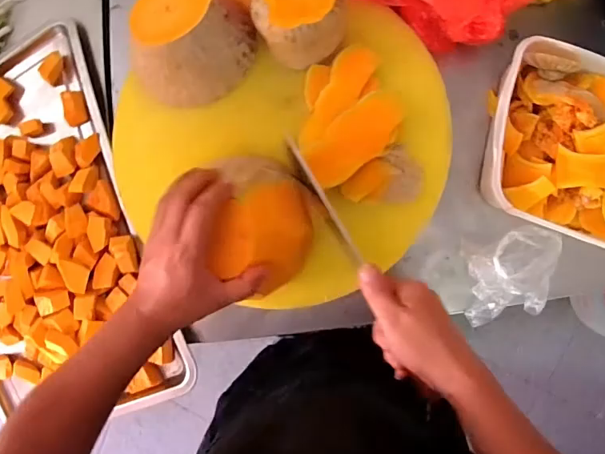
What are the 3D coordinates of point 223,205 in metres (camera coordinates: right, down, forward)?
(-0.072, -0.020, 0.453)

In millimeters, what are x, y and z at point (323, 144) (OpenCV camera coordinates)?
(24, -95, 561)

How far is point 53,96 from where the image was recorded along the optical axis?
2.193 ft

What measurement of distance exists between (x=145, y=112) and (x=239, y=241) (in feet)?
0.814

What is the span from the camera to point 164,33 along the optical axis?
48.2 cm

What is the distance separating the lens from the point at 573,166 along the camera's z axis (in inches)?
19.60

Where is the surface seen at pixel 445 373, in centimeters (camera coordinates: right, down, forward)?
(11.7, 11.9, 38.1)

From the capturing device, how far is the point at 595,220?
0.526 m

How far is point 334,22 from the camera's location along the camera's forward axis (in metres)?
0.489

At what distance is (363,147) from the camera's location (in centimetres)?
55.8

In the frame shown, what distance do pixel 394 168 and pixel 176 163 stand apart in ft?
0.887

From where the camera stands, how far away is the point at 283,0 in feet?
1.535

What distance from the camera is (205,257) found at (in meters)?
0.442

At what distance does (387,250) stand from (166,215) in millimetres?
270

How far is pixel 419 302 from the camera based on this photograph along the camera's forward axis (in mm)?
415
